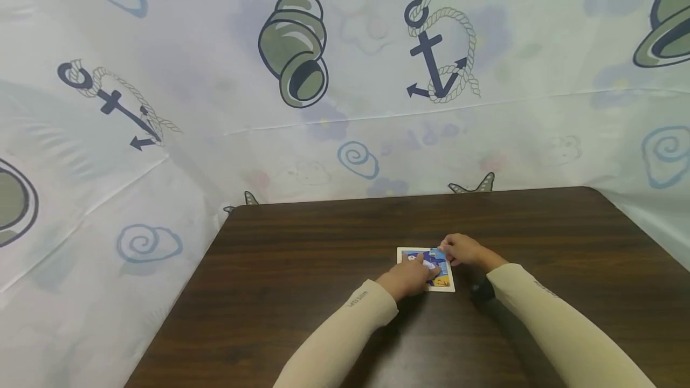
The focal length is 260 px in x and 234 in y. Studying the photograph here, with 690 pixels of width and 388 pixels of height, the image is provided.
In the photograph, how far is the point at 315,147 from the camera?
0.650 meters

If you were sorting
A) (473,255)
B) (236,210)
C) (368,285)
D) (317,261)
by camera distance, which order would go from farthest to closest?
(236,210), (317,261), (473,255), (368,285)

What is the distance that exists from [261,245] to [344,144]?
34.9 cm

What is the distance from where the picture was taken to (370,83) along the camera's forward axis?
0.522m

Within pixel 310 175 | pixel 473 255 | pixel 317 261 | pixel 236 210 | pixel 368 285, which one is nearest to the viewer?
pixel 368 285

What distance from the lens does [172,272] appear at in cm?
57.4

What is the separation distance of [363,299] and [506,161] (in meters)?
0.536

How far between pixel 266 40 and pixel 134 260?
530 mm

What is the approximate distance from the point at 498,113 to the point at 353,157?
0.347 metres

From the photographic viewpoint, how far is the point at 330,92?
543 mm

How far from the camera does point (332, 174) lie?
2.320 feet

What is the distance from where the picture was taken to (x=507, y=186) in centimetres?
71.4

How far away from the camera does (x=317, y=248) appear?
2.023 ft

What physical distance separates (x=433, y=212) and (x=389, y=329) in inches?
13.54

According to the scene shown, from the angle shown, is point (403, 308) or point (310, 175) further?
point (310, 175)

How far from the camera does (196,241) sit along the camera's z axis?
0.641 meters

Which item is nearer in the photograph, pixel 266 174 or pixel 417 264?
pixel 417 264

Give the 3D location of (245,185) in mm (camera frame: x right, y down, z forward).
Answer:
(-312, -28, 752)

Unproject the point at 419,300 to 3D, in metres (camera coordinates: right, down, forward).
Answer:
(0.129, 0.228, 0.503)

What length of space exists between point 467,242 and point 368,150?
1.060 feet

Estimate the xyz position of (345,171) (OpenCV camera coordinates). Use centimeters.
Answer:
(-1.9, -6.9, 69.7)

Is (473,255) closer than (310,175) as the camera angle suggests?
Yes

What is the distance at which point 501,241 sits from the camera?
22.82 inches
